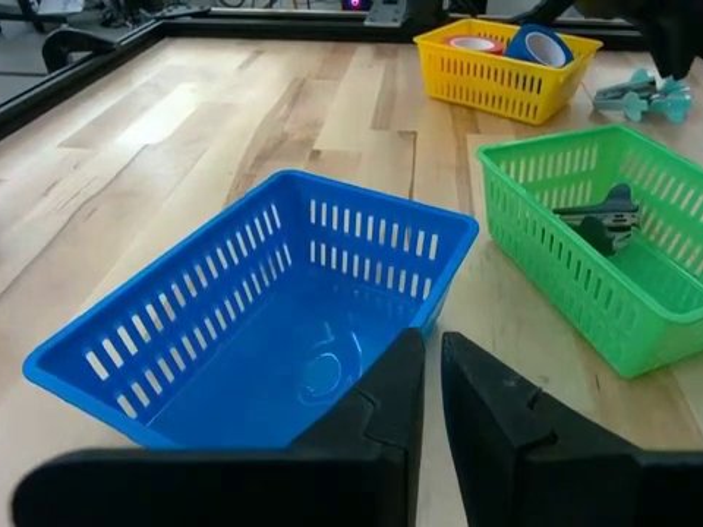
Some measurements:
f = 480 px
- Pixel column 393, row 362 vs pixel column 567, row 420, which is nearer the lens?
- Pixel column 567, row 420
- Now determine: pixel column 514, row 160 or pixel column 330, row 119, which is farther from the camera?
- Pixel column 330, row 119
- Looking at this photo, is pixel column 122, row 164 or pixel column 526, row 299 farther from where the picture was taken?
- Pixel column 122, row 164
- What is the Euclidean distance between pixel column 668, row 227 and pixel column 122, row 164?
- 41.1 cm
- How far from the camera would you say pixel column 668, row 227 is?
- 27.2 cm
- how far is it pixel column 567, row 420 to pixel column 526, row 299
- 21.8 cm
